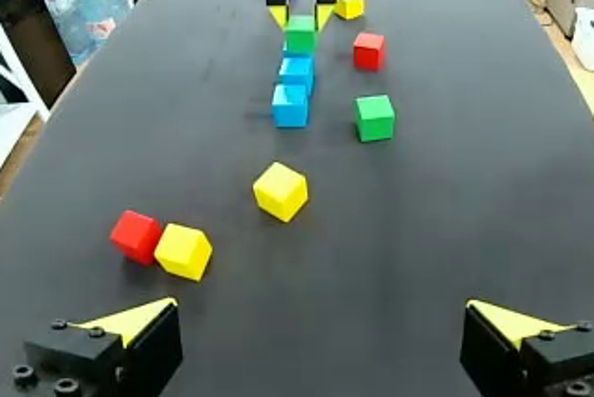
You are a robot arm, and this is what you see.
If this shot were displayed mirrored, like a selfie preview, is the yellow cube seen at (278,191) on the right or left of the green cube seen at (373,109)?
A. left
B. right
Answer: B.
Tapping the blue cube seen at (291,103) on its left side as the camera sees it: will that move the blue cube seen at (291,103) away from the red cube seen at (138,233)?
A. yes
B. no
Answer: A.
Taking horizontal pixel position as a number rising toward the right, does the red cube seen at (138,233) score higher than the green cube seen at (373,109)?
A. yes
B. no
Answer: B.
